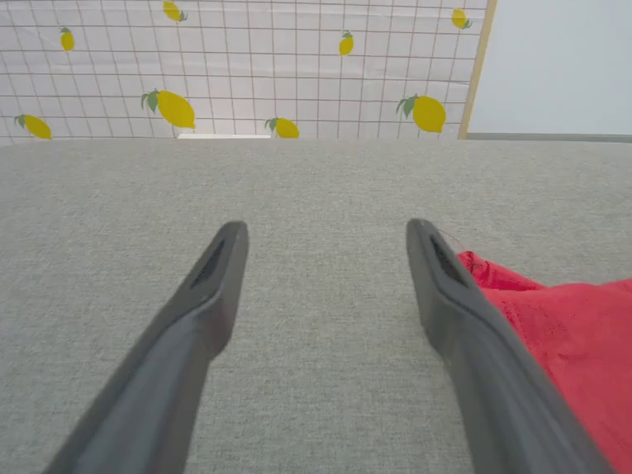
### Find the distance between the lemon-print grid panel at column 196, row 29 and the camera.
79.9 centimeters

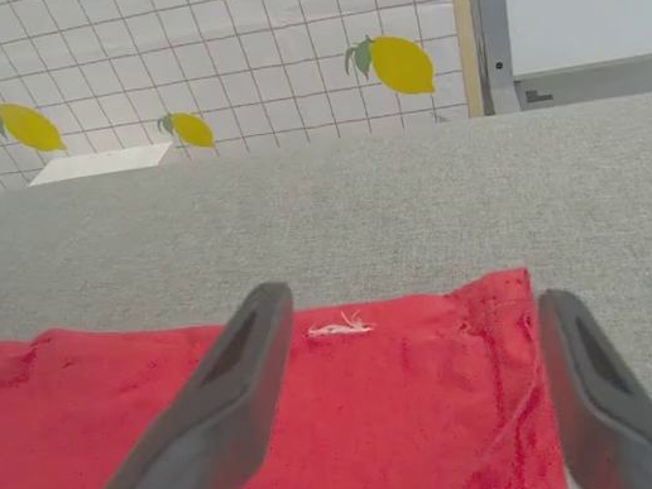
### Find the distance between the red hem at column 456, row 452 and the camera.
19.2 centimeters

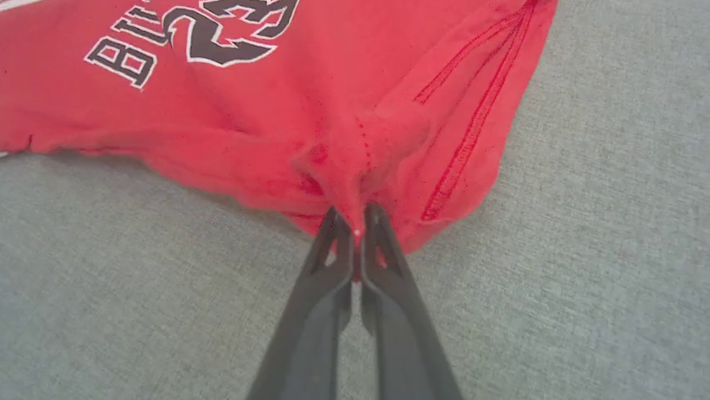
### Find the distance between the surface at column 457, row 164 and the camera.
18.0 centimeters

